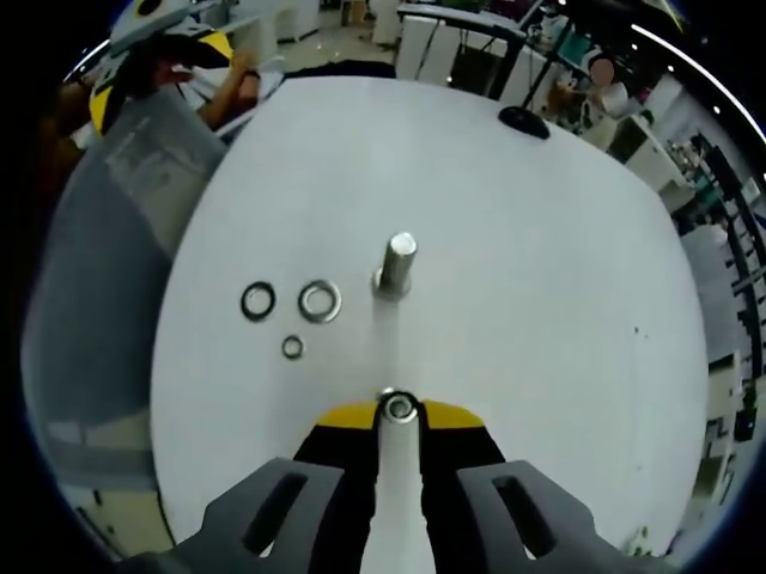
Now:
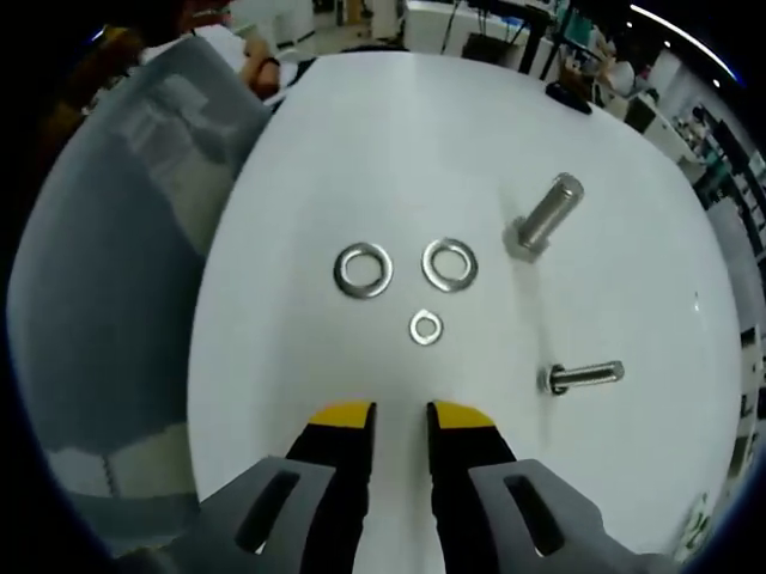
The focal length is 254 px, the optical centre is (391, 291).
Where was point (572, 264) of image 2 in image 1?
[441, 304]
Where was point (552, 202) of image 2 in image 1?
[391, 260]
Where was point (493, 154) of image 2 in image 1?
[394, 196]
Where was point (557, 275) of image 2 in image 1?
[418, 313]
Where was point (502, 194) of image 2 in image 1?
[385, 238]
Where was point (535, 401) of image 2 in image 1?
hidden
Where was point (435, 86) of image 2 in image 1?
[371, 120]
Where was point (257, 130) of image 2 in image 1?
[215, 165]
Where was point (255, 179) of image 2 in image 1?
[204, 218]
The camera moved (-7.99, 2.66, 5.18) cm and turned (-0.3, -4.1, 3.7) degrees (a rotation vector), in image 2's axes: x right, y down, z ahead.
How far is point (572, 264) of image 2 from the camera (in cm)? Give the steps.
Same point in image 1: (441, 304)
Lens distortion: too large to triangulate
Estimated depth ~ 15.7 cm
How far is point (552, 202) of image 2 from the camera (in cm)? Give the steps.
Same point in image 1: (391, 260)
Lens distortion: too large to triangulate
Estimated depth ~ 11.4 cm
